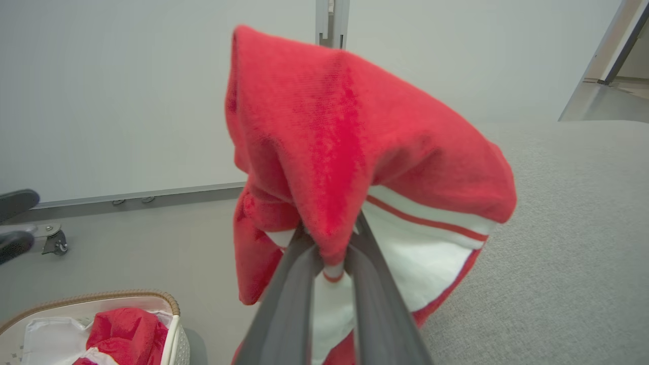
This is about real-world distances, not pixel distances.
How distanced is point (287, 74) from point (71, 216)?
1065 mm

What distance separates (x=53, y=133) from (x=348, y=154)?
0.883 m

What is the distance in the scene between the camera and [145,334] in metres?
0.378

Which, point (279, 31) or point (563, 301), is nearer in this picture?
point (563, 301)

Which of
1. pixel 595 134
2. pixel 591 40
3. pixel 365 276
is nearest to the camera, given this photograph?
pixel 365 276

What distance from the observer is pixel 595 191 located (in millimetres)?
344

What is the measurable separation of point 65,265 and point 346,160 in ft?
2.973

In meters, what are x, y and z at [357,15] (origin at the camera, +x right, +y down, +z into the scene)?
(0.086, -0.423, 0.631)

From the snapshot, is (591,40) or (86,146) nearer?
(86,146)

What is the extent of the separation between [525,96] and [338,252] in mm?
1148

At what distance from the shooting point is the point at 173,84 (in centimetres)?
61.5

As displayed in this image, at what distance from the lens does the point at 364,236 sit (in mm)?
83

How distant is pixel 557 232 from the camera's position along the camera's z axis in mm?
282

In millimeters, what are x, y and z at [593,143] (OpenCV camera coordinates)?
(536, -74, 472)

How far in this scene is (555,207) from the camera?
1.035 feet

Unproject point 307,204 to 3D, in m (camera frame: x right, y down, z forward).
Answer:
(-0.005, 0.007, 0.075)

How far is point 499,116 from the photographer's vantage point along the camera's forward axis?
3.017 feet

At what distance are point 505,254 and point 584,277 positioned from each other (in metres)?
0.075

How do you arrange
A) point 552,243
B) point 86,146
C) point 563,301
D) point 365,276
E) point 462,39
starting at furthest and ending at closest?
point 462,39
point 86,146
point 552,243
point 563,301
point 365,276

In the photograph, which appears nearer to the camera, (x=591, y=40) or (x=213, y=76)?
(x=213, y=76)

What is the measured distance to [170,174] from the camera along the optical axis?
0.744 meters

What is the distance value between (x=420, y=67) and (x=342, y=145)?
2.617 feet

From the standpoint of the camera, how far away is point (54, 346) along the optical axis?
396 millimetres
